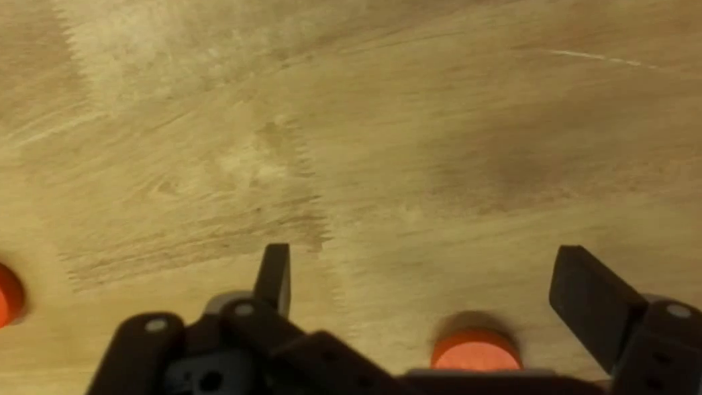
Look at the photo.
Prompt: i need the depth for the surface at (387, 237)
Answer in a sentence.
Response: The surface at (387, 237) lies at roughly 8.1 inches from the camera.

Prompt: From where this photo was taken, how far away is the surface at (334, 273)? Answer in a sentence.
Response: The range from the camera to the surface at (334, 273) is 8.4 inches.

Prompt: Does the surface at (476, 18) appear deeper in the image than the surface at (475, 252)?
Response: No.

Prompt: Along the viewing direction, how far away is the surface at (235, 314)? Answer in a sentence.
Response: From the viewpoint of this photo, the surface at (235, 314) is 4.3 inches away.

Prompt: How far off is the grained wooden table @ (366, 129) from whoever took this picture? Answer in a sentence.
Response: The image puts the grained wooden table @ (366, 129) at a depth of 7.6 inches.

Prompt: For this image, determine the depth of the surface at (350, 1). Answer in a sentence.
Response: The distance from the camera to the surface at (350, 1) is 7.0 inches.

